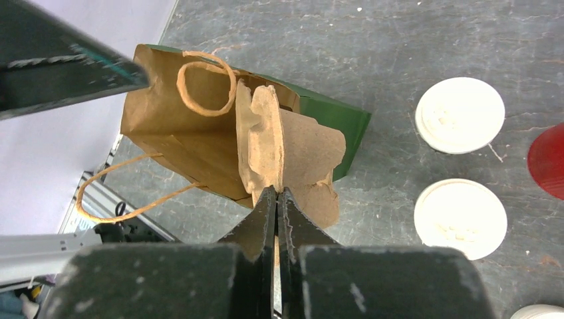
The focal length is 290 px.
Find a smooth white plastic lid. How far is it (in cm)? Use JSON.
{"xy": [461, 109], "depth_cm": 32.7}
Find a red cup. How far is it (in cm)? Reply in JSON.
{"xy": [545, 159], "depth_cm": 34.3}
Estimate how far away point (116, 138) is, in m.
0.761
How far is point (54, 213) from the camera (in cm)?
74.7
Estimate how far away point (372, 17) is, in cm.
50.6
